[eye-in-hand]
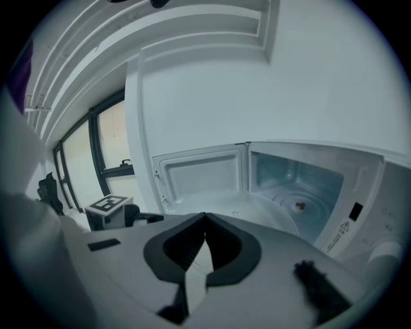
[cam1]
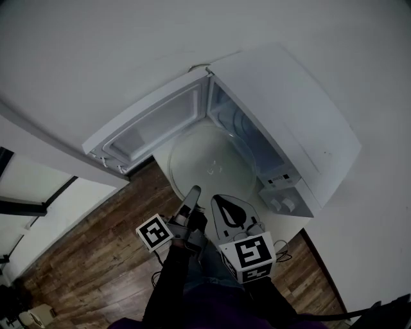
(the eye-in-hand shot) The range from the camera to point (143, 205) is 943 millimeters.
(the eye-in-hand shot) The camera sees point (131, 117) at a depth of 492 millimeters.
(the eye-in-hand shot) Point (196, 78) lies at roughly 487 millimeters from the camera.
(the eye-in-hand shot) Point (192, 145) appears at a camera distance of 569 millimeters.
